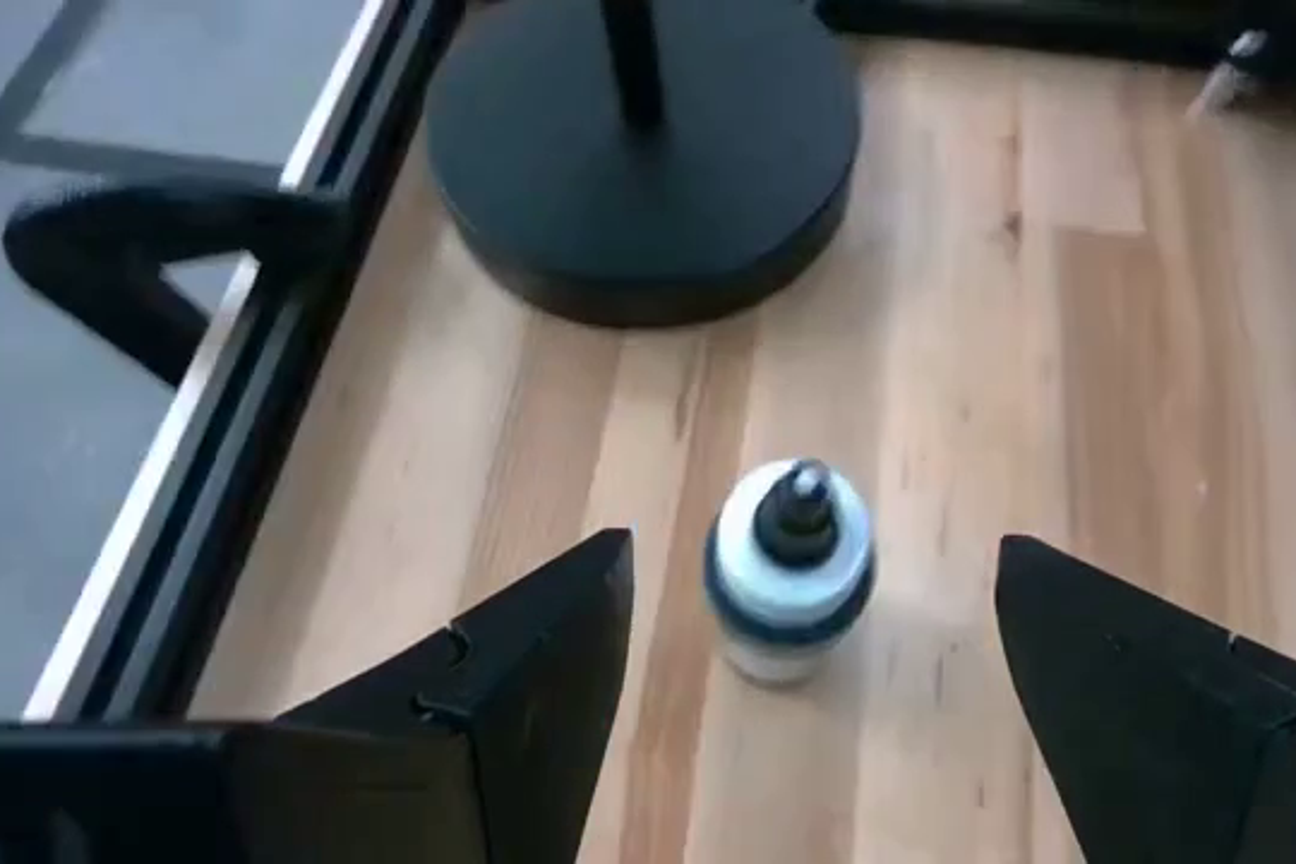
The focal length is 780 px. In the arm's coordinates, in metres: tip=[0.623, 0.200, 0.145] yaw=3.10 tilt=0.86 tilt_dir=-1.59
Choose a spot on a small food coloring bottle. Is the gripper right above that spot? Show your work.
Small food coloring bottle: at (790, 572)
Where the gripper would land: (811, 723)
Offset right in the image ≈ -0.005 m
Offset up in the image ≈ 0.015 m
Image right, in the arm's axes = (cos(yaw), sin(yaw)) = (cos(3.10), sin(3.10)) = (-0.999, 0.042)
Image up, in the arm's axes = (-sin(yaw), cos(yaw)) = (-0.042, -0.999)
Move = offset right × image right + offset up × image up = -0.005 × (-0.999, 0.042) + 0.015 × (-0.042, -0.999) = (0.004, -0.015) m
Goal = tip + move = (0.623, 0.200) + (0.004, -0.015) = (0.627, 0.185) m
Length of the move = √(0.004² + (-0.015)²) = 0.016 m
Lined up (within 0.02 m)? 0.016 < 0.02, so yes
